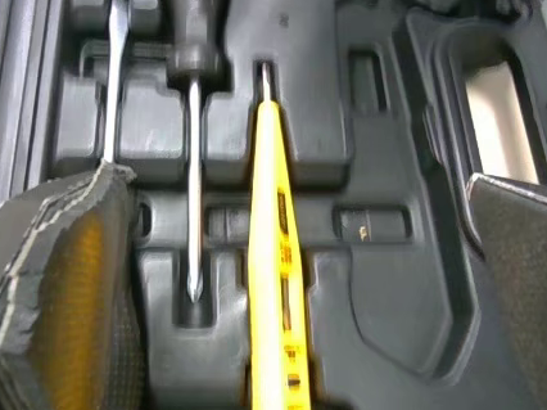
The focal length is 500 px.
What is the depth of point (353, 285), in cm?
15.8
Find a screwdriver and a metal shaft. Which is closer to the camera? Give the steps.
Screwdriver: pixel (281, 391), depth ≈ 13.3 cm
Metal shaft: pixel (195, 95), depth ≈ 16.9 cm
Compare the depths: 13.3 < 16.9
Closer: screwdriver
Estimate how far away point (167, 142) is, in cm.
16.2
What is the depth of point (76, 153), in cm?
15.8
